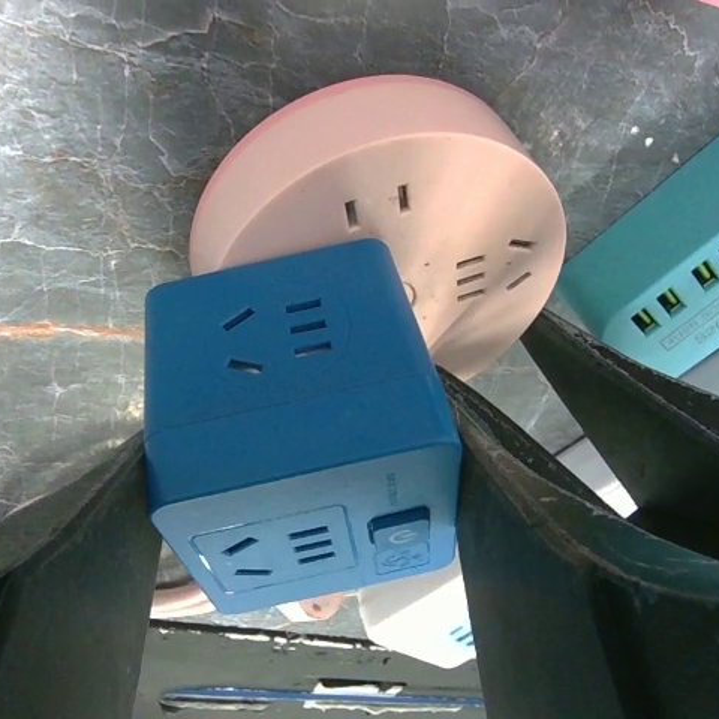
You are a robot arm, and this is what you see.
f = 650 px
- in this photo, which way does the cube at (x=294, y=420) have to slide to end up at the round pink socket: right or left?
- right
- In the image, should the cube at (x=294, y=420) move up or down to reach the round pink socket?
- up
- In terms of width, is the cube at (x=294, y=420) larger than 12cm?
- no
